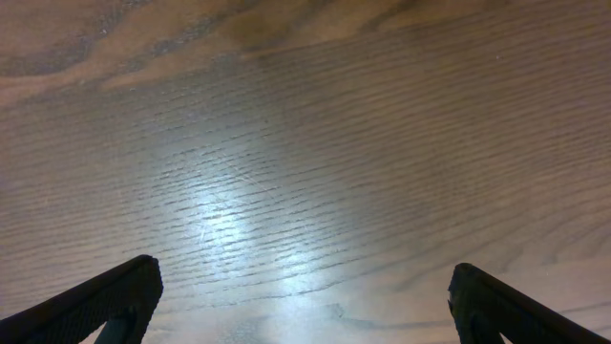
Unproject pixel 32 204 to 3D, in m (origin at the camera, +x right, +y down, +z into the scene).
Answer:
(-0.170, 0.021, 0.194)

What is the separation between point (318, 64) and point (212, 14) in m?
0.06

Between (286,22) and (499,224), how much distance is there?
0.19m

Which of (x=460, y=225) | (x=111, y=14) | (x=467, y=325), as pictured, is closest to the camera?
(x=467, y=325)

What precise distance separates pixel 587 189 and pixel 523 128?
0.07 metres

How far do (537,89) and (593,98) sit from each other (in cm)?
3.5

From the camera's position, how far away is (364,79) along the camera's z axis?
171mm

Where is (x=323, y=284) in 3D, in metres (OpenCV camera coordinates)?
(0.015, 0.082, 0.225)

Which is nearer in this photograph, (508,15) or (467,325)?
(467,325)

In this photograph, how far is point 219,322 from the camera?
236 mm

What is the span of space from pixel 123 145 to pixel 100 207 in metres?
0.05

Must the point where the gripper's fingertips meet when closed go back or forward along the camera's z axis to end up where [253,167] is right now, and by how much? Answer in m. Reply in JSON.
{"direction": "forward", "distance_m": 0.094}

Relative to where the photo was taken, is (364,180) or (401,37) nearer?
(401,37)

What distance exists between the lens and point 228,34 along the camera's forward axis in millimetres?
160

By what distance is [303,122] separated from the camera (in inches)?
7.06

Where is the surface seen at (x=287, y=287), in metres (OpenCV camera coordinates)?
(-0.011, 0.085, 0.225)

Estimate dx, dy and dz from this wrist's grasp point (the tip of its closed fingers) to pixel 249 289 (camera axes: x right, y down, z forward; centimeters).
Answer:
(-3.8, 5.1, 12.9)

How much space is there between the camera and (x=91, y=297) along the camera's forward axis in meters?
0.07

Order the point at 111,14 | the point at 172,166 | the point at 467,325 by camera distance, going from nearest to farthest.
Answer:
1. the point at 467,325
2. the point at 111,14
3. the point at 172,166

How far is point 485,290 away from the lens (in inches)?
3.10

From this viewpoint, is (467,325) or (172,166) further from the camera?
(172,166)

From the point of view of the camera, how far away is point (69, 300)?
68mm

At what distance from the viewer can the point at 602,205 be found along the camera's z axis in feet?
0.68

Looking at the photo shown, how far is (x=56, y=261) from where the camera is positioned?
0.690ft

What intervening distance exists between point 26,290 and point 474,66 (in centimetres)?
32.9

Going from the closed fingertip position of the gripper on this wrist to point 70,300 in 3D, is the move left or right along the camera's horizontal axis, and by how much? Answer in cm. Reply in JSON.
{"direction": "left", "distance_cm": 5.1}

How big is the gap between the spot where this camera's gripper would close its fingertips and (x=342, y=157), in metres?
0.11
